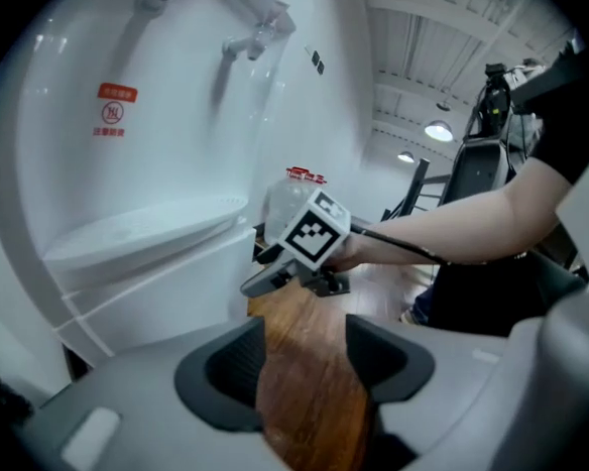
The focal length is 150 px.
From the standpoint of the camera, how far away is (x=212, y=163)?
171 millimetres

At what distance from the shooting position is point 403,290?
0.842 metres

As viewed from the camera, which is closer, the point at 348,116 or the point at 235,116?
the point at 235,116

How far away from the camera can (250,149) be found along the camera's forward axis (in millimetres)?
201

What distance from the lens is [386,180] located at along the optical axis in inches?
137.88

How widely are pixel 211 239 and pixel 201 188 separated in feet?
0.219

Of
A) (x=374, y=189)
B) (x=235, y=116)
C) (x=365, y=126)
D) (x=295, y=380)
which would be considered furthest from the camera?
(x=374, y=189)

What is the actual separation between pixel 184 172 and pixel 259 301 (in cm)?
52.3

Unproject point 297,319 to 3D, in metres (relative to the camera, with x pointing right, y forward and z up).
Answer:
(0.009, 0.519, -0.313)

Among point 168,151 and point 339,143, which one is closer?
point 168,151

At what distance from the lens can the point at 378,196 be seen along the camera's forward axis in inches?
141.85

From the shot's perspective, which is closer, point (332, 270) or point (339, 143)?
point (332, 270)

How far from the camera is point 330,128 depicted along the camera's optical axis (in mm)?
1362

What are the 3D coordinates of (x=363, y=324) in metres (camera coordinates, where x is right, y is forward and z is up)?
(0.046, 0.087, -0.060)

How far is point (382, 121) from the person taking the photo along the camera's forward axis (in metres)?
3.038

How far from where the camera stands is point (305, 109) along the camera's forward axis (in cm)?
90.2

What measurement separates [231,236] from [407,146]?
496.2 cm

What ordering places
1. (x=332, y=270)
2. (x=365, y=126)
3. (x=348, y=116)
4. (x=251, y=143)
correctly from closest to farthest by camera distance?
(x=251, y=143) < (x=332, y=270) < (x=348, y=116) < (x=365, y=126)

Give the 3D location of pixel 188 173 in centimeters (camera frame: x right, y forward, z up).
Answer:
(-12.1, 14.6, 7.1)

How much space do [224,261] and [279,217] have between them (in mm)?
703

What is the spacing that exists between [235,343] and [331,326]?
0.565 meters

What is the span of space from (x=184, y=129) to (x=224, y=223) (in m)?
0.115

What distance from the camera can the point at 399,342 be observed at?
5.7 cm
